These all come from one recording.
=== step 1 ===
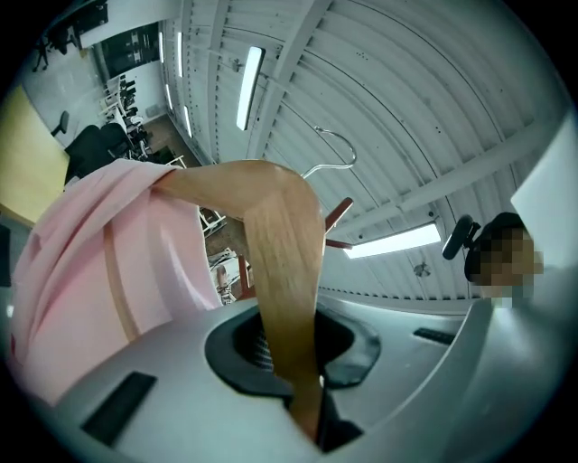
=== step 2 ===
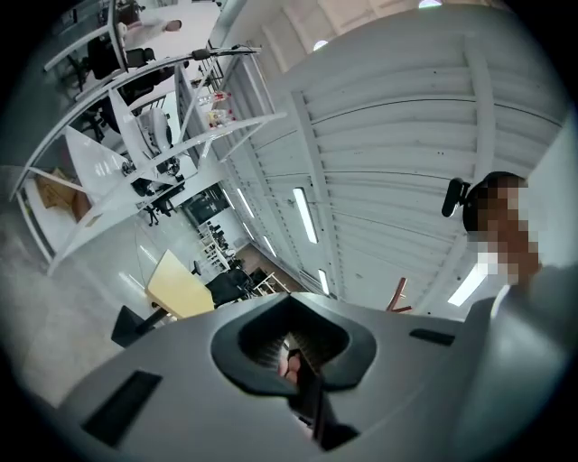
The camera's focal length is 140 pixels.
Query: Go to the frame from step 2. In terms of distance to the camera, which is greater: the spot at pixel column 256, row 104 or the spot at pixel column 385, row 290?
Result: The spot at pixel column 385, row 290
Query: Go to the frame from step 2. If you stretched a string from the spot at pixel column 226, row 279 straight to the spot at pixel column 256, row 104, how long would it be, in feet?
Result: About 5.2 ft
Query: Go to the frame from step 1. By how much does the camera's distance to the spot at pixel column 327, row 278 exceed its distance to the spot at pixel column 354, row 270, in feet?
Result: About 3.6 ft
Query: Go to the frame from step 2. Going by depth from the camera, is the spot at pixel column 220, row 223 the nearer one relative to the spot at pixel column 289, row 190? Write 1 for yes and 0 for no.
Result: 0
